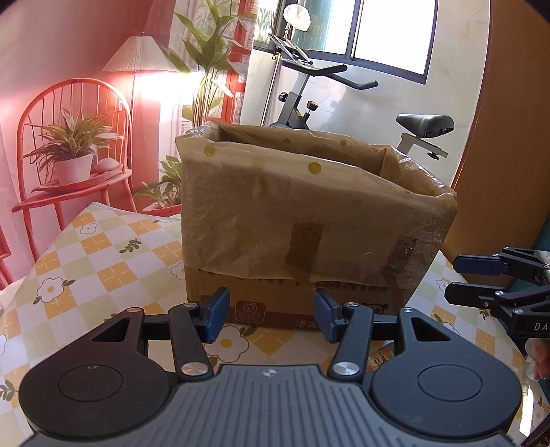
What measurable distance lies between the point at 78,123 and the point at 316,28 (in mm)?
1541

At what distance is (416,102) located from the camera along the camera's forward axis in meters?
0.977

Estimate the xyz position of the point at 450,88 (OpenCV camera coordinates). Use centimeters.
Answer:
(83.4, -66.8, 83.2)

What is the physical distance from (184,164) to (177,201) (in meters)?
0.878

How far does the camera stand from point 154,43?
0.598 meters

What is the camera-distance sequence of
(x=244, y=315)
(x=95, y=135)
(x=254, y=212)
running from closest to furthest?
(x=254, y=212) → (x=244, y=315) → (x=95, y=135)

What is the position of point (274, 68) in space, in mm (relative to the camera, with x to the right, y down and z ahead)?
(26, -1048, 1401)

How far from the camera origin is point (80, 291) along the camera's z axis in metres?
0.308

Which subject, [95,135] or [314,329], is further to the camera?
[95,135]

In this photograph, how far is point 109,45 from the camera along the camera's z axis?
1.615ft

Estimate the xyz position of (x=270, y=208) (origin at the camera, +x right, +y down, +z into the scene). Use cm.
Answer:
(0.0, -2.2, 22.8)

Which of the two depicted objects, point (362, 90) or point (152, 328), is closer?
point (152, 328)

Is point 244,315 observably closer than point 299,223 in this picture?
No

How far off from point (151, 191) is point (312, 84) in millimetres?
1084

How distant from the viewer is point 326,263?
10.27 inches

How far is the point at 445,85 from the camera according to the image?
33.12 inches

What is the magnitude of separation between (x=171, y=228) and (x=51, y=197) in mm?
522

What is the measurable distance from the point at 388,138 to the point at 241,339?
47.91 inches

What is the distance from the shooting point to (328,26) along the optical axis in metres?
1.239

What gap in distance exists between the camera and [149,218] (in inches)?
20.06

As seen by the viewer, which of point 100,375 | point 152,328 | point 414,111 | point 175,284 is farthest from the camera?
point 414,111

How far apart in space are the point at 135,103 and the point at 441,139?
1.275 metres

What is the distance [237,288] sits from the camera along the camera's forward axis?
0.939 feet
